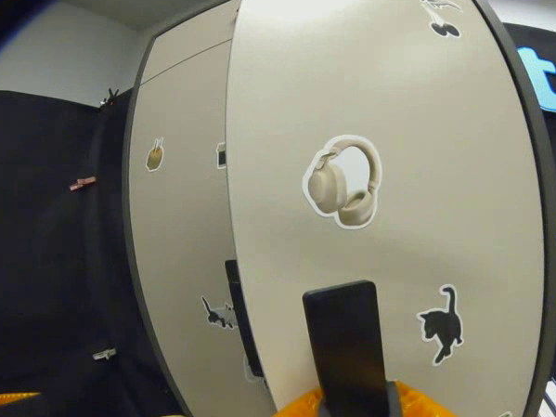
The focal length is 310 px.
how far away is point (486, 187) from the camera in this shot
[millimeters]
115 millimeters

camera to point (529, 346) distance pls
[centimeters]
10.2 centimeters

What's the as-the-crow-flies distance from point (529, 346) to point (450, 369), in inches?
2.1 inches

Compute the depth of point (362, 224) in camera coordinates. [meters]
0.120 meters

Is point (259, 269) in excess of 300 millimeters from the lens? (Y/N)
N

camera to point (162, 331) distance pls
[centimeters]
18.0 centimeters

